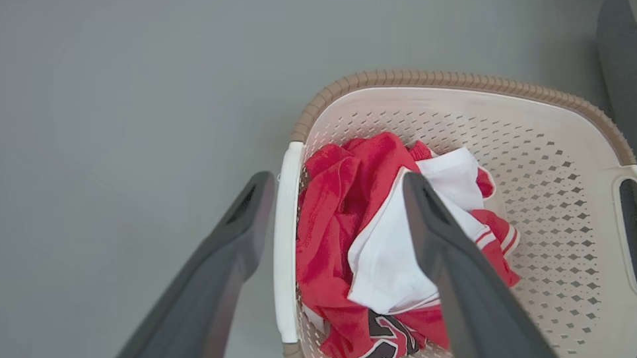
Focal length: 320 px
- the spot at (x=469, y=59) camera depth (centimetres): 41
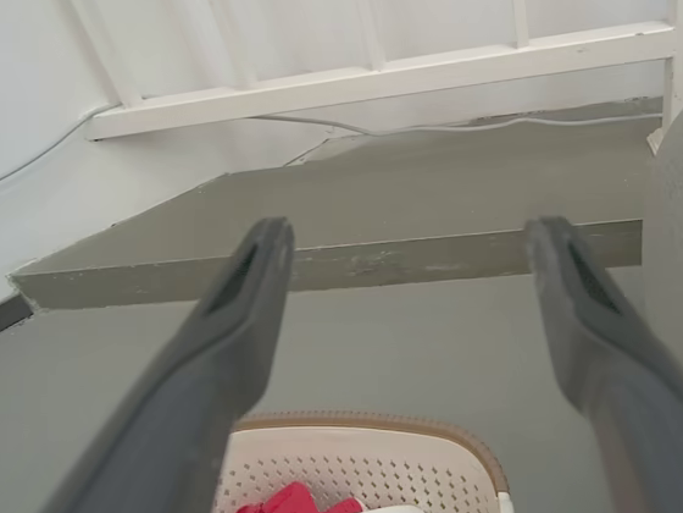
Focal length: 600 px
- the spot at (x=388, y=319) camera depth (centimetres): 78
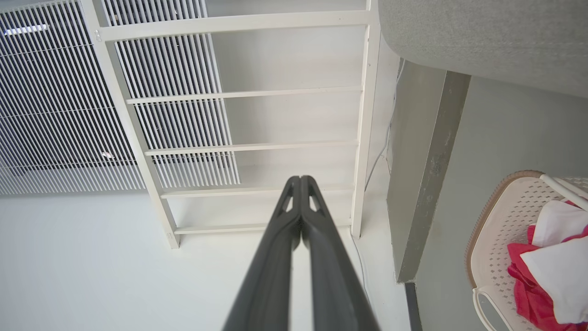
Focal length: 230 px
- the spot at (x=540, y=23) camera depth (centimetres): 13
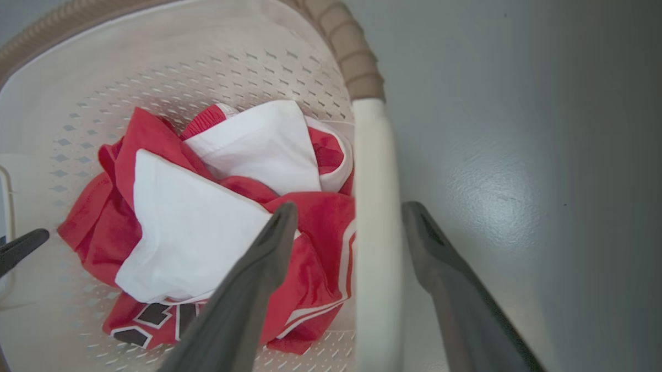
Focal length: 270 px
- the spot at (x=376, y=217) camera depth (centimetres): 7
